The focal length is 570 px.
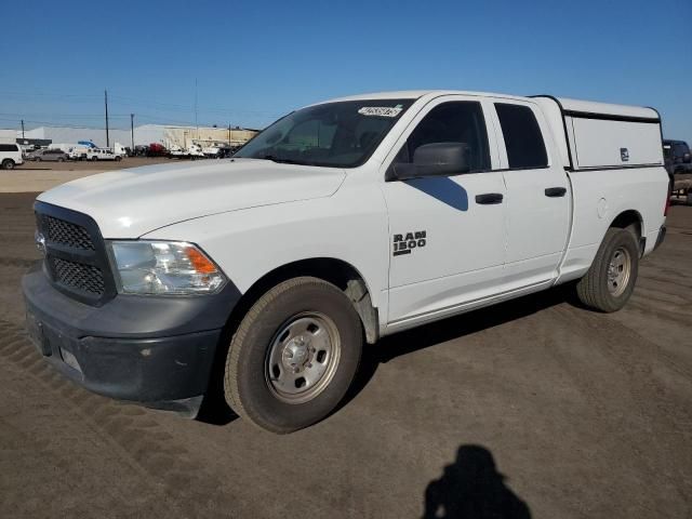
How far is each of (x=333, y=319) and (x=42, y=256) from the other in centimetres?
181

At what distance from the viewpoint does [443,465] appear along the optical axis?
2898mm

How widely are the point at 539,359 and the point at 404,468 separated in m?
1.95

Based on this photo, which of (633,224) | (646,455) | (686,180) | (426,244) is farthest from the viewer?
(686,180)

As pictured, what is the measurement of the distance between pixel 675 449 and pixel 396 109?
260cm

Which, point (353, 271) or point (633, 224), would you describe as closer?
point (353, 271)

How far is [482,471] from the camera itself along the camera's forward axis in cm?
285

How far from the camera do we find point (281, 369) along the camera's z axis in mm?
3137

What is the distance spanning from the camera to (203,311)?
2.68 m

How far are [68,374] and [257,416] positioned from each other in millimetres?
975

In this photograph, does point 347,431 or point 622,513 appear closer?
point 622,513

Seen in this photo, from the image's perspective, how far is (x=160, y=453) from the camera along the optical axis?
2.93 meters

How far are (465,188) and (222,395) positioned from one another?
2.07 m

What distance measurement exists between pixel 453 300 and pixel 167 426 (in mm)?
2006

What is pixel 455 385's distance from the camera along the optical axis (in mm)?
3873

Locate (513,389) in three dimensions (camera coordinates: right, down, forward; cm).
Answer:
(112, 88, 383)

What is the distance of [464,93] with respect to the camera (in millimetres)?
4145

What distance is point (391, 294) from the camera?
3.49 metres

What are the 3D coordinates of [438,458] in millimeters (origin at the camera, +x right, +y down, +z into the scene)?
(479, 1034, 2955)

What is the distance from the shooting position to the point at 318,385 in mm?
3299

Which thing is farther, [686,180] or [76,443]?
[686,180]

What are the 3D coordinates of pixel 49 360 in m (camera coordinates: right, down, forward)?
(-1.58, 0.54, 3.04)

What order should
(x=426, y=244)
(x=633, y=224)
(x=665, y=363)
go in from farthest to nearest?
1. (x=633, y=224)
2. (x=665, y=363)
3. (x=426, y=244)
